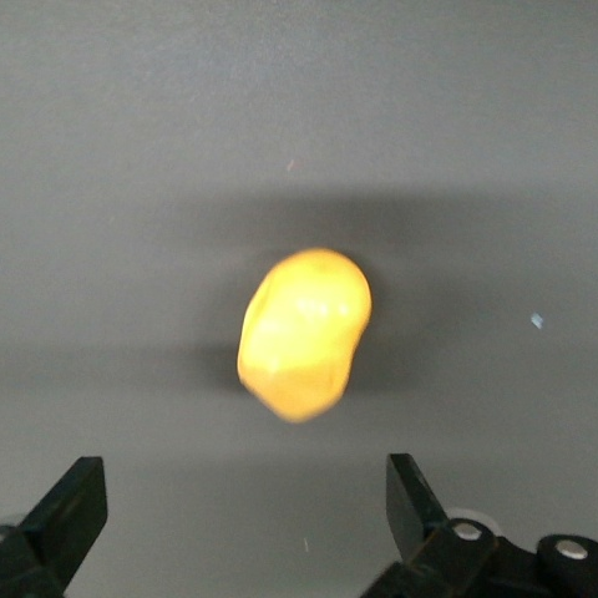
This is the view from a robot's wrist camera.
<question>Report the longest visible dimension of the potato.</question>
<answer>~89 millimeters.</answer>
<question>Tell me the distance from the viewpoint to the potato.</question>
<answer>~235 millimeters.</answer>
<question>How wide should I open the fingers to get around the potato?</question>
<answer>~59 millimeters.</answer>
